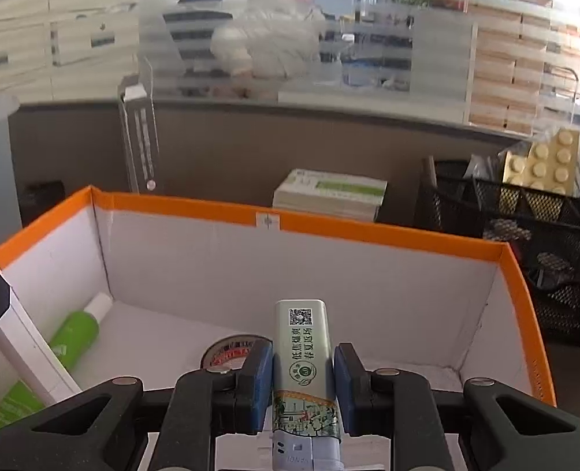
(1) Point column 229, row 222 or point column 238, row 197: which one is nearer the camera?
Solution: point column 229, row 222
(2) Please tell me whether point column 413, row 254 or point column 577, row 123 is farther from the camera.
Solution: point column 577, row 123
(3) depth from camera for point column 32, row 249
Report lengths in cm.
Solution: approx. 24.5 cm
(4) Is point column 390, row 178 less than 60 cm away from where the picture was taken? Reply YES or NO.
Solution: YES
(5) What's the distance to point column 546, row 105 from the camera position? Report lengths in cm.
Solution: approx. 32.4 cm
